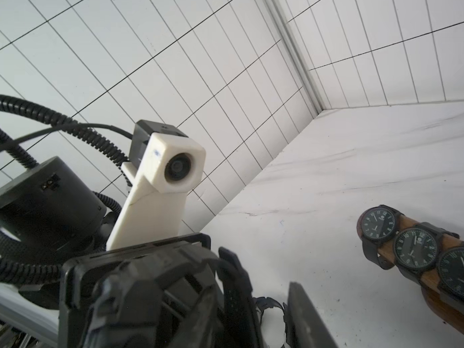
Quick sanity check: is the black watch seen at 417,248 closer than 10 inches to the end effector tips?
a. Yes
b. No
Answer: a. Yes
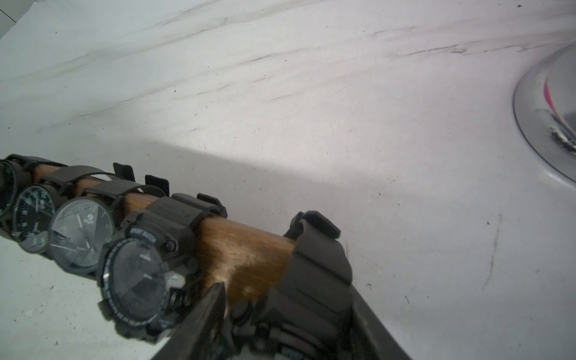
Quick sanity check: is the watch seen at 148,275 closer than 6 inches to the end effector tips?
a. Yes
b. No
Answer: a. Yes
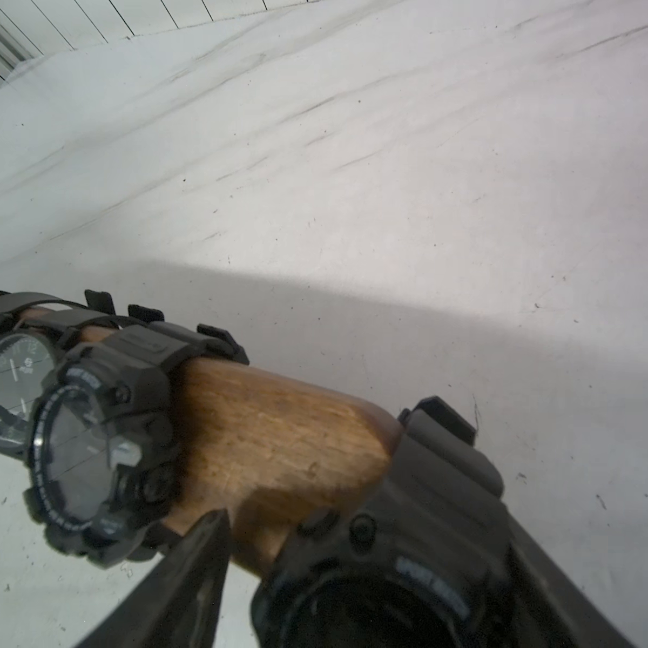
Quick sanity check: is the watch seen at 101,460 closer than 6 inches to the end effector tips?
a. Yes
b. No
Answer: a. Yes
